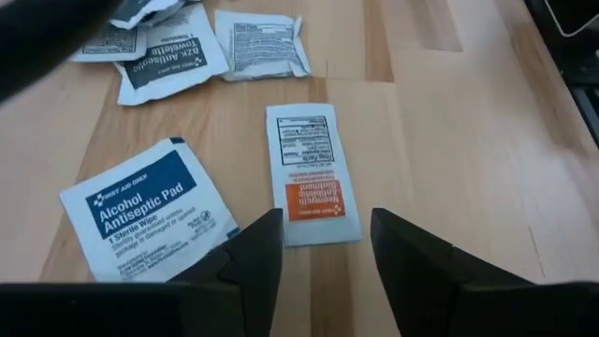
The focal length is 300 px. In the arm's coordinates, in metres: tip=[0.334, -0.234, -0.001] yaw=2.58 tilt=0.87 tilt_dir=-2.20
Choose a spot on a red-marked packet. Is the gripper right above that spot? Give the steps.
Red-marked packet: at (313, 192)
Spot straight below the gripper: (327, 227)
Gap right in the picture ≈ -0.005 m
Gap up in the picture ≈ 0.014 m
Picture right, in the arm's axes = (cos(yaw), sin(yaw)) = (cos(2.58), sin(2.58)) = (-0.846, 0.533)
Picture up, in the arm's axes = (-sin(yaw), cos(yaw)) = (-0.533, -0.846)
Move = gap right * picture right + gap up * picture up = -0.005 * (-0.846, 0.533) + 0.014 * (-0.533, -0.846) = (-0.003, -0.015) m
Goal = tip + move = (0.334, -0.234) + (-0.003, -0.015) = (0.331, -0.249) m
Length of the move = sqrt((-0.003)^2 + (-0.015)^2) = 0.015 m
Lined up (within 0.02 m)? 0.015 < 0.02, so yes
